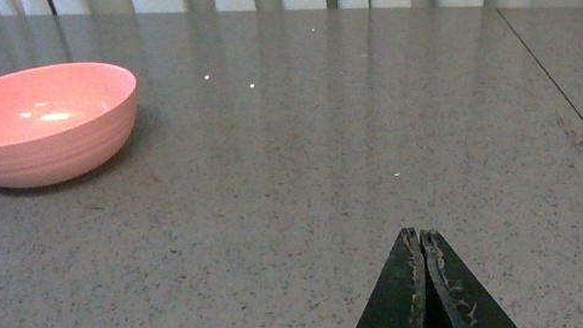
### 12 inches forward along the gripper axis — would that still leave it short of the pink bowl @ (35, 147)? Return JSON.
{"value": false}

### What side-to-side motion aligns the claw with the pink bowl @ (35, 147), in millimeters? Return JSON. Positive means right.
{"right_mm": -212}

